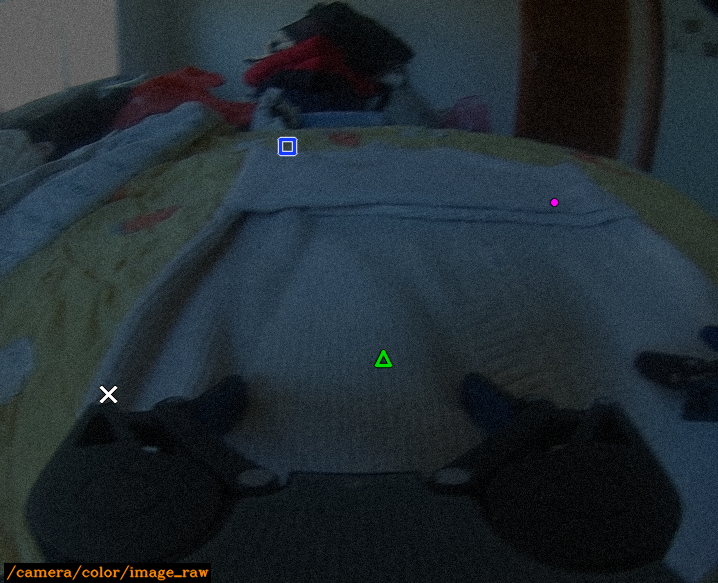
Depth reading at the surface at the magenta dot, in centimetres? 28.6
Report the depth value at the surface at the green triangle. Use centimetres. 15.5
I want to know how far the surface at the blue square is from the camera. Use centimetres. 49.4
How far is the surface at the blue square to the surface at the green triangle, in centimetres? 45.0
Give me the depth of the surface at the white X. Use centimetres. 11.9
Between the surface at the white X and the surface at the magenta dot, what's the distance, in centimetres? 38.4
